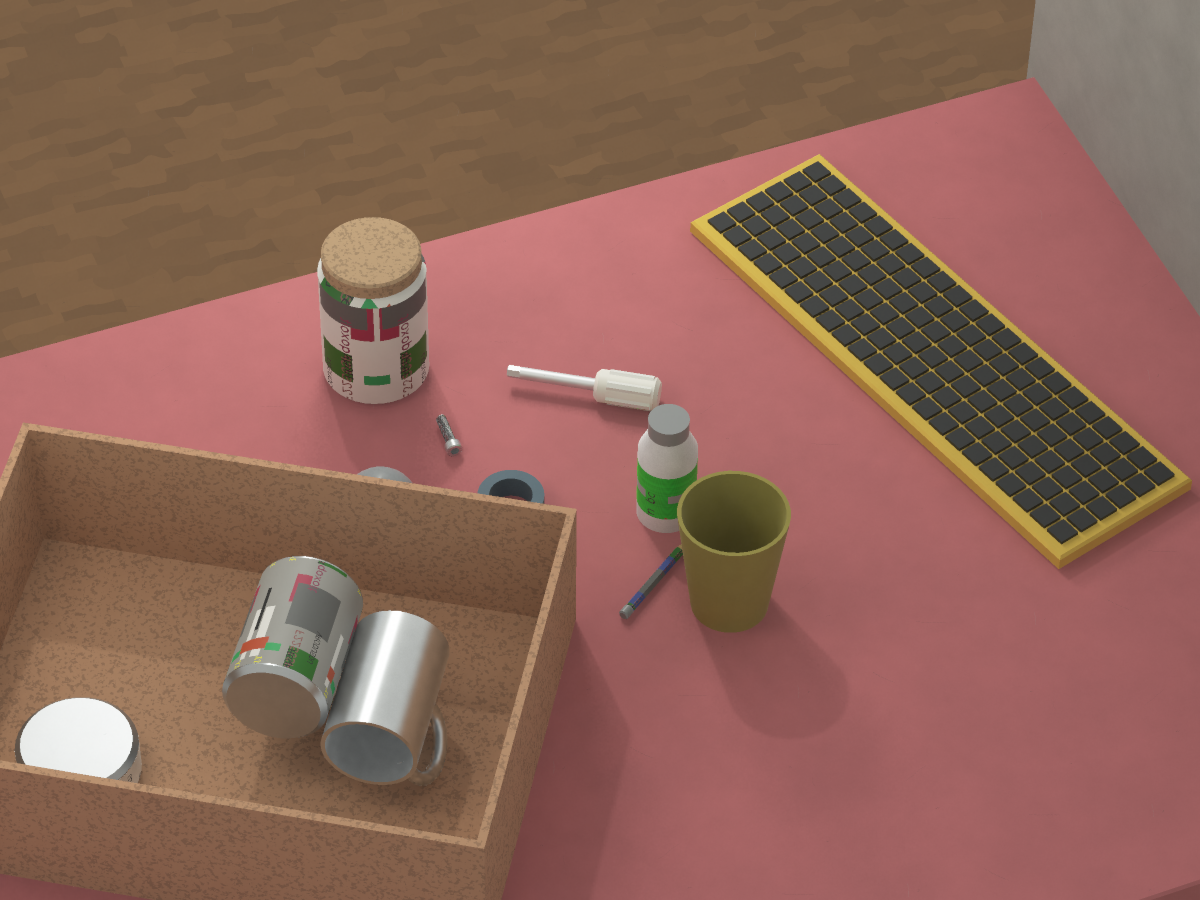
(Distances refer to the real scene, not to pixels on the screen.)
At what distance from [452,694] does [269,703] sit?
162mm

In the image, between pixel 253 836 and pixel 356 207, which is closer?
pixel 253 836

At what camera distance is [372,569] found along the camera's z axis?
2.93m

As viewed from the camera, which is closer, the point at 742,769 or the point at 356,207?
the point at 742,769

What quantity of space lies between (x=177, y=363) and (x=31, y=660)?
0.30 meters

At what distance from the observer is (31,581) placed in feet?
9.70

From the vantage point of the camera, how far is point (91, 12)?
4.52 meters

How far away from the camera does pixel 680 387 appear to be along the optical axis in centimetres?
309.5

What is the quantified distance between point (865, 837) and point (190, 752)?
0.47 m

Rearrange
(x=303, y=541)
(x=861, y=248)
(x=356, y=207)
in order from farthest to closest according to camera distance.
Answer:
1. (x=356, y=207)
2. (x=861, y=248)
3. (x=303, y=541)

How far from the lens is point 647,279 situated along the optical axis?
3.17 m

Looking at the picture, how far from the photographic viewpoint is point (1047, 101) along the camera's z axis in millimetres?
3312

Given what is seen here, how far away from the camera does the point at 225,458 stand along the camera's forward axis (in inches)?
113.37

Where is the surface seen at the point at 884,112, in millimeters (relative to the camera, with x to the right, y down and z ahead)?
(307, -365, 4428)

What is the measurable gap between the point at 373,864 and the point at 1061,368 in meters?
0.72

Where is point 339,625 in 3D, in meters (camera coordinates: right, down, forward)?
(-0.178, 0.120, 2.807)

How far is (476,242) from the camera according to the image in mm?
3197
